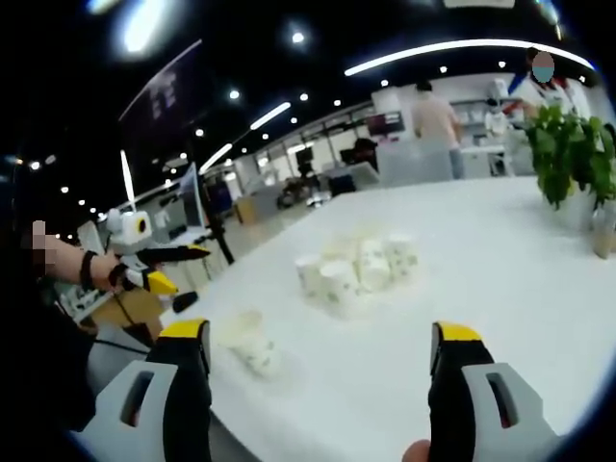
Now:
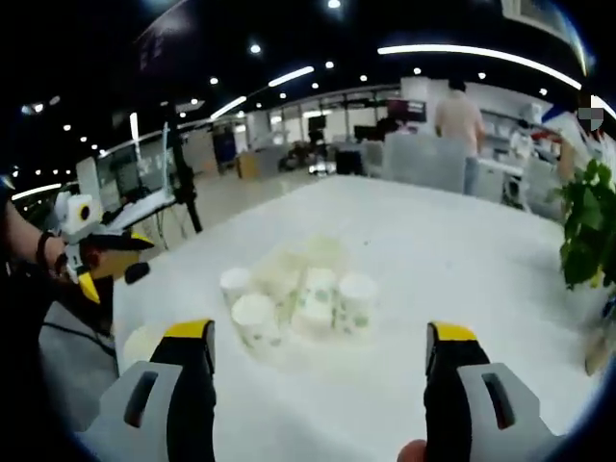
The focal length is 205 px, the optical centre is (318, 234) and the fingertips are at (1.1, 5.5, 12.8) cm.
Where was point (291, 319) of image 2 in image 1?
[360, 277]
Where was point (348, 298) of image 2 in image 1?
[400, 243]
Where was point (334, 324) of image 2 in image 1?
[392, 274]
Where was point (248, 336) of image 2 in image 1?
[337, 288]
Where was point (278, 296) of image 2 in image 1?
[349, 260]
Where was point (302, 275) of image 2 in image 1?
[358, 249]
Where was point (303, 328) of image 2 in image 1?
[372, 281]
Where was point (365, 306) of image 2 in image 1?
[411, 247]
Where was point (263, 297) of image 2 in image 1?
[339, 261]
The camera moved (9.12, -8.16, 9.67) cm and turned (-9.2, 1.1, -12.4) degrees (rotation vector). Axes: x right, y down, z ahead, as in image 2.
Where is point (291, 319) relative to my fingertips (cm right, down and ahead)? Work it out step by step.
Same point in image 1: (360, 277)
Lens distortion: small
Corrected for the turn = (360, 277) rotated by (9.2, -1.1, 12.4) degrees = (349, 251)
Disparity in y = 251 - 319 = -68 px
Pixels from centre = 251 - 234 = 17 px
Depth = (focal length · move down - pixels from centre · move ahead) / disparity = (205 · (-8.16) - 17 · 9.67) / (-68) = (-1672.8 - 164.39) / (-68) = -1837.19 / (-68) = 27.0 cm
Right of the camera ≈ -3.9 cm
Down from the camera ≈ 11.9 cm
Offset = (right, down, depth) - fingertips = (-3.9, 11.9, 27.0) - (1.1, 5.5, 12.8) = (-5.0, 6.4, 14.2) cm
Between the fingers? no
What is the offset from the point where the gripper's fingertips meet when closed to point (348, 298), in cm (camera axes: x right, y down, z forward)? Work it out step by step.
Same point in image 1: (400, 243)
Lens distortion: small
Corrected for the turn = (400, 243) rotated by (9.2, -1.1, 12.4) degrees = (395, 227)
Disparity in y = 227 - 298 = -71 px
Pixels from centre = 227 - 234 = -7 px
Depth = (focal length · move down - pixels from centre · move ahead) / disparity = (205 · (-8.16) - (-7) · 9.67) / (-71) = (-1672.8 - (-67.69)) / (-71) = -1605.11 / (-71) = 22.6 cm
Right of the camera ≈ 3.5 cm
Down from the camera ≈ 7.4 cm
Offset = (right, down, depth) - fingertips = (3.5, 7.4, 22.6) - (1.1, 5.5, 12.8) = (2.4, 1.9, 9.8) cm
Between the fingers? no
